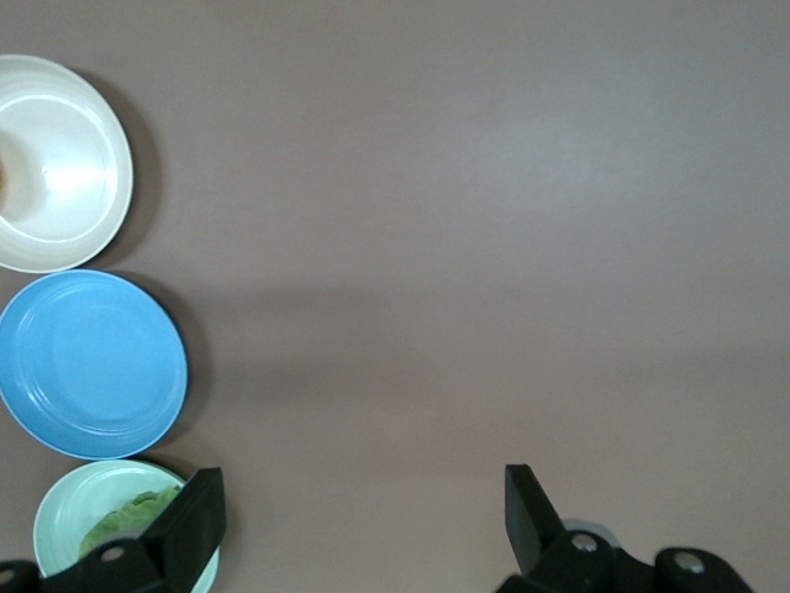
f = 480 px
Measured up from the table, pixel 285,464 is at 0.0cm.
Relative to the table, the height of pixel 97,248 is 1.5cm.
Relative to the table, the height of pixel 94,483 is 1.9cm.
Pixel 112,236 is 1.7cm above the table.
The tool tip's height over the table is 33.3cm.
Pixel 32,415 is 1.9cm above the table.
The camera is 48.6cm above the table.
